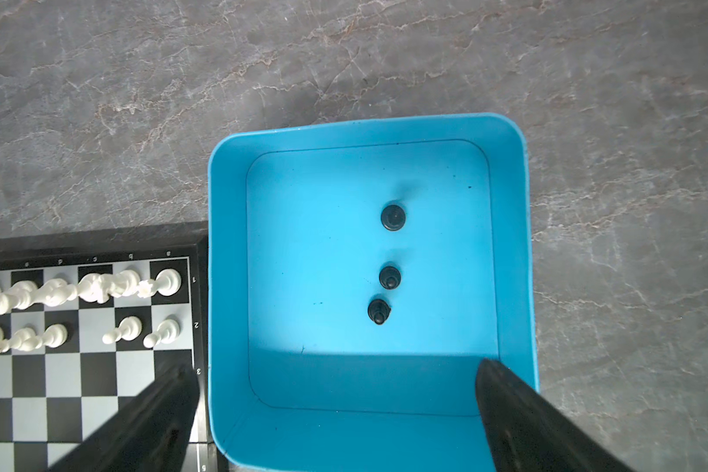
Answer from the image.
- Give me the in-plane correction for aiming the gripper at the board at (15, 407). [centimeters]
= 25.4 to the left, 15.1 down
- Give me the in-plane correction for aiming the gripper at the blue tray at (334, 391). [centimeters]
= 0.1 to the right, 12.3 down
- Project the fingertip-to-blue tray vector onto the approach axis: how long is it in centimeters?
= 7.4
